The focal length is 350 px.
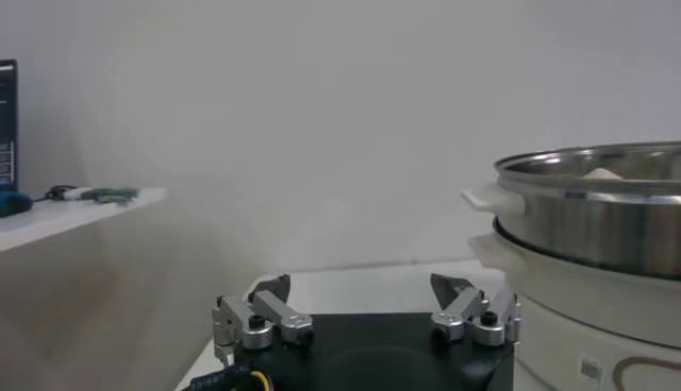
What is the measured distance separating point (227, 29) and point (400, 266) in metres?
0.562

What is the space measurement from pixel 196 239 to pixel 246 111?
28.9 centimetres

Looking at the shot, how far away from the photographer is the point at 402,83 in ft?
2.120

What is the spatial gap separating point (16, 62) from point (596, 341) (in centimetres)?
95.4

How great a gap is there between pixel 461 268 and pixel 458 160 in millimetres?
205

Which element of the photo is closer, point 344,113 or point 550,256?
point 550,256

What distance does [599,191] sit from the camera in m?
0.269

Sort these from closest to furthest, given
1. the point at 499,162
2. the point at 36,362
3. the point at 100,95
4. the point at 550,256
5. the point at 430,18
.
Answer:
1. the point at 550,256
2. the point at 499,162
3. the point at 430,18
4. the point at 100,95
5. the point at 36,362

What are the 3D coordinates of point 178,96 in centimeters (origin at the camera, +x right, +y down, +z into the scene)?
(-32.2, -20.0, 67.6)

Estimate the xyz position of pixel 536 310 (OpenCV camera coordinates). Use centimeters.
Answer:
(19.1, 11.1, 34.3)

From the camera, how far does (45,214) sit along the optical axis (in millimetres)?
443

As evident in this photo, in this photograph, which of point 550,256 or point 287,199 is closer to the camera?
point 550,256

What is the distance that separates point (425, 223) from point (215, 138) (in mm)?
448

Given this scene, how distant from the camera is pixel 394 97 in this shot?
0.652m

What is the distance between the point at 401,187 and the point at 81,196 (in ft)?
1.793

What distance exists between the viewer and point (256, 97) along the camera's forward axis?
667 mm

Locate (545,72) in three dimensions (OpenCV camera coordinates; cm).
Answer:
(36.5, -22.8, 62.7)

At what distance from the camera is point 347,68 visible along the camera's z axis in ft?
2.123

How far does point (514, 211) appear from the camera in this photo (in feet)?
1.115

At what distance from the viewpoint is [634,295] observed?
0.265 meters

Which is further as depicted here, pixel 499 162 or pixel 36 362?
pixel 36 362

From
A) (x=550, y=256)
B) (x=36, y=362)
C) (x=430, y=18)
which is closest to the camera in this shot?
(x=550, y=256)

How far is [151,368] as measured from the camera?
0.803 m
